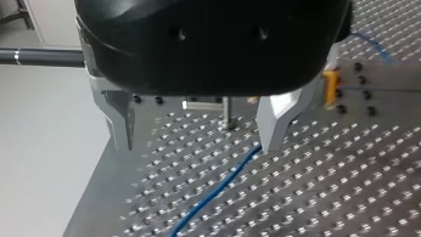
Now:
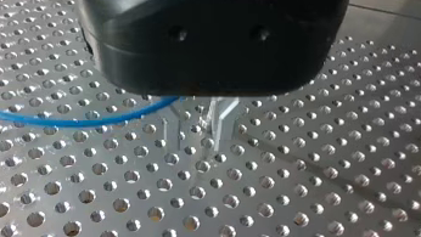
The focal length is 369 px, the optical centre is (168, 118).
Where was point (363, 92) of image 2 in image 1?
out of view
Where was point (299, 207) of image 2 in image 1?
out of view
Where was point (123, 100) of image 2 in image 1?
out of view
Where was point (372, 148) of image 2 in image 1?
out of view
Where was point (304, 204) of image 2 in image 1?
out of view
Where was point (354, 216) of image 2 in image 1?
out of view
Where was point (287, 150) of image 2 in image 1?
out of view
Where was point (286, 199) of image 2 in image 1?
out of view
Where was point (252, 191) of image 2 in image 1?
out of view
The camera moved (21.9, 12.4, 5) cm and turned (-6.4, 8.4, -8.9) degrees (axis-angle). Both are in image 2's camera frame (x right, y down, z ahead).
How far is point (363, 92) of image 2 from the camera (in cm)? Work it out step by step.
Same point in image 1: out of view, so can't triangulate
Depth: about 29.6 cm
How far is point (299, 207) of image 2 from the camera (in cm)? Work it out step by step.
Same point in image 1: out of view, so can't triangulate
Depth: about 21.8 cm
